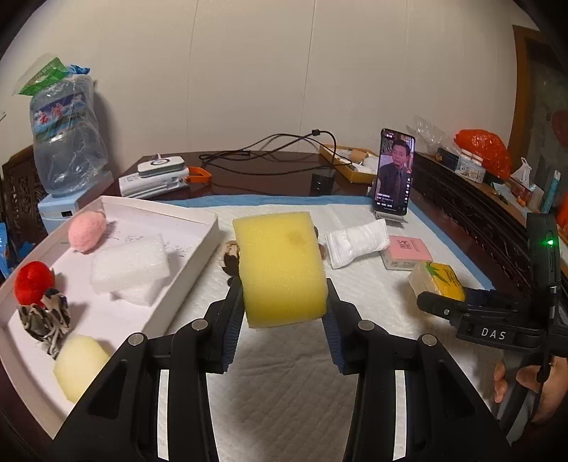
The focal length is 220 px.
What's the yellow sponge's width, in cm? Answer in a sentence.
The yellow sponge measures 4.1 cm across.

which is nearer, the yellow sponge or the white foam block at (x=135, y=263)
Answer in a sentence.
The yellow sponge and the white foam block at (x=135, y=263) differ in depth, and the closer of them is the yellow sponge.

